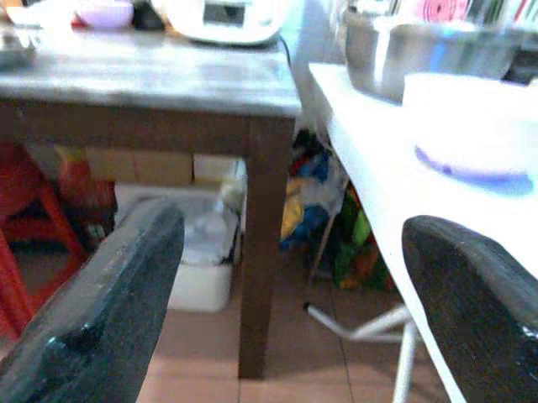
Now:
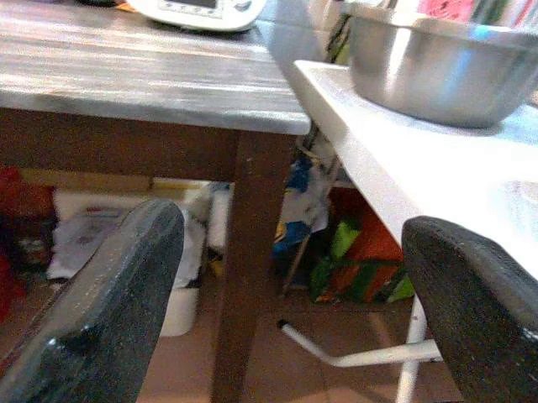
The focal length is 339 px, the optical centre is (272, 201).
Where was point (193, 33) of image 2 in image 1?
[225, 47]
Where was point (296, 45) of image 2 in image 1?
[318, 53]
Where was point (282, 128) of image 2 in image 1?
[280, 112]
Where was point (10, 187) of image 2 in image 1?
[81, 181]
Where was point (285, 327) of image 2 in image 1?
[310, 308]
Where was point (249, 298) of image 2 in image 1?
[266, 260]
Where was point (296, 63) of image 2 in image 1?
[309, 66]
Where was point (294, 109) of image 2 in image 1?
[292, 98]
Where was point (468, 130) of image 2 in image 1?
hidden
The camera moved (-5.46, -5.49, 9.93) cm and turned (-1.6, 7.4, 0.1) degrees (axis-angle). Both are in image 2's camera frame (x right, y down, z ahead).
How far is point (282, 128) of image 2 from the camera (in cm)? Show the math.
In image 1: (280, 112)
Lens distortion: small
Without the rotation = (280, 112) rotated by (1.6, -7.4, -0.1) degrees = (236, 101)
Disparity in x = 236 - 282 = -46 px
Pixels from centre = 236 - 272 = -36 px
Depth = (focal length * move right - pixels from centre * move ahead) / disparity = (339 * (-5.46) - (-36) * 9.93) / (-46) = (-1850.94 - (-357.48)) / (-46) = -1493.46 / (-46) = 32.5 cm
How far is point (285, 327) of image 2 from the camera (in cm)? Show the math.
In image 1: (310, 308)
Lens distortion: small
Without the rotation = (310, 308) rotated by (1.6, -7.4, -0.1) degrees = (266, 297)
Disparity in y = 297 - 327 = -30 px
Pixels from centre = 297 - 201 = 96 px
Depth = (focal length * move down - pixels from centre * move ahead) / disparity = (339 * (-5.49) - 96 * 9.93) / (-30) = (-1861.11 - 953.28) / (-30) = -2814.39 / (-30) = 93.8 cm
